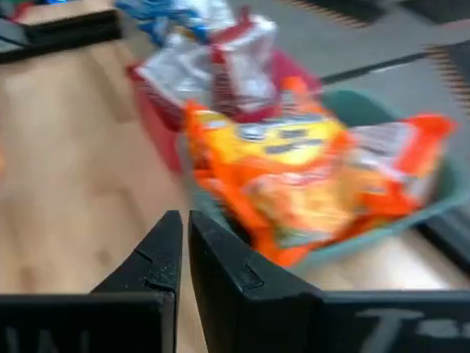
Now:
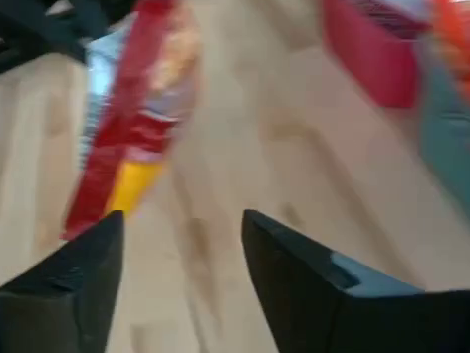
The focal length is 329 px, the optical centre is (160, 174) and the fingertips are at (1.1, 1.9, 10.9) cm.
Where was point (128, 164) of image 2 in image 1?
out of view
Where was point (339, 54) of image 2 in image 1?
[146, 132]
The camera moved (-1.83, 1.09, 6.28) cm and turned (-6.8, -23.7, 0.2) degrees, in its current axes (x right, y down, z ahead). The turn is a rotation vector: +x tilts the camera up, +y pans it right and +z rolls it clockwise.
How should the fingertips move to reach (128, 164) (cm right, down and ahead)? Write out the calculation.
Same point in image 1: out of view, so can't triangulate
Depth ≈ 14.3 cm
Right of the camera = (x - centre x) * depth / focal length = (128 - 160) * 14.3 / 329 = -1.4 cm
Down from the camera = (y - centre y) * depth / focal length = (164 - 174) * 14.3 / 329 = -0.4 cm
Offset = (right, down, depth) - fingertips = (-1.4, -0.4, 14.3) - (1.1, 1.9, 10.9) = (-2.5, -2.3, 3.4) cm
Between the fingers? no
